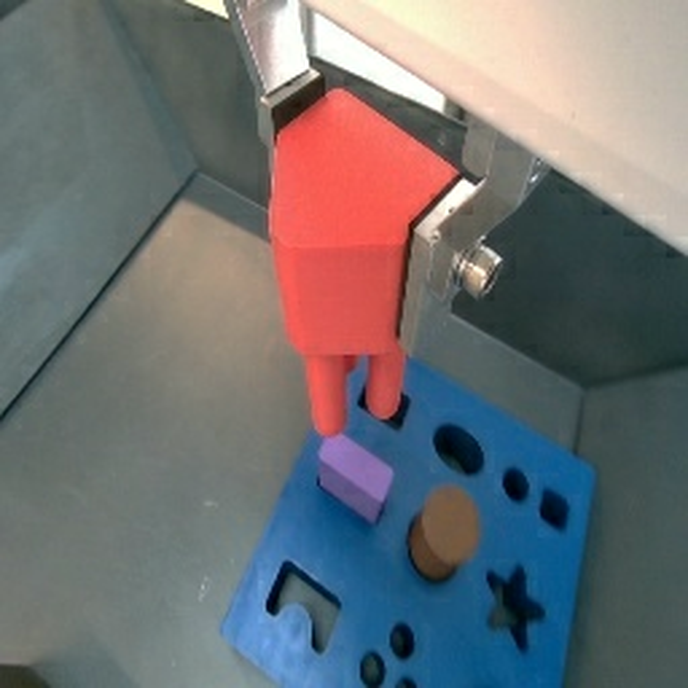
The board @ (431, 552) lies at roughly 0.286 metres from the camera.
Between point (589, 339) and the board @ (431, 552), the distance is 0.245 metres.
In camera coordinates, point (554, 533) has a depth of 0.337 metres.
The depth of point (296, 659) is 0.298 metres.
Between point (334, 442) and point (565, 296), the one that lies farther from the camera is point (565, 296).
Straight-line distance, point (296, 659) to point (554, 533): 0.216 metres.
